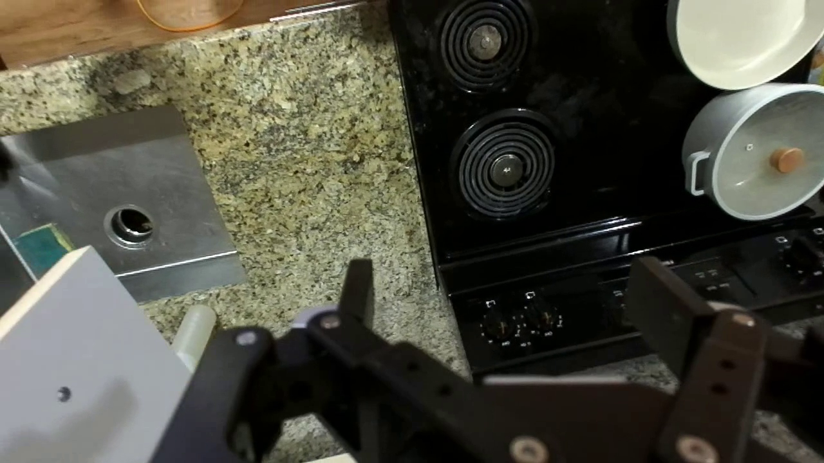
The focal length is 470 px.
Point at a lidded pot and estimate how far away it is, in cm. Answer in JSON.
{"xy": [759, 154], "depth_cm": 85.9}
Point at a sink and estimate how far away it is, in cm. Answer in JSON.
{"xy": [160, 179], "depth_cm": 104.5}
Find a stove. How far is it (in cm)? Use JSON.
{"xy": [546, 192], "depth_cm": 94.4}
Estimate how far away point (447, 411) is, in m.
0.079
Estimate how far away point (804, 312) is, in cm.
79.7
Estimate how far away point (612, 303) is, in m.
0.826
